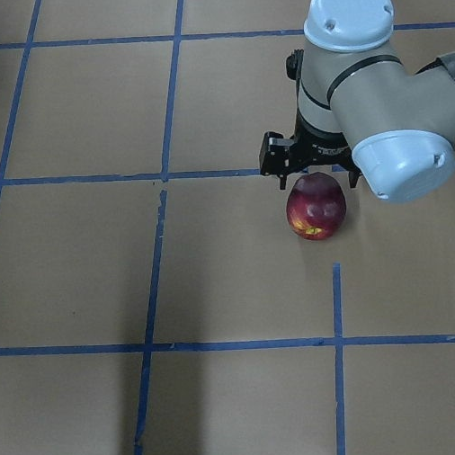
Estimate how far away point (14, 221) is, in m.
0.88
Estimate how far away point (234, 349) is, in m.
0.79
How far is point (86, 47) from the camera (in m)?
0.99
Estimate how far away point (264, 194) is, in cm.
87.2
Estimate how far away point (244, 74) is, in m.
0.95
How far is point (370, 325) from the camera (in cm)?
79.1
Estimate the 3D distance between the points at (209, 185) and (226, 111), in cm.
12.4
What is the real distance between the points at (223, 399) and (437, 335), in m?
0.28
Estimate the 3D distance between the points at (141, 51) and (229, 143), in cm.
22.6
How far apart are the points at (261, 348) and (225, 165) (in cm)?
26.4
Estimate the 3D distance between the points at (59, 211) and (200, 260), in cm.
21.9
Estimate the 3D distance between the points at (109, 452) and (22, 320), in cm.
21.0
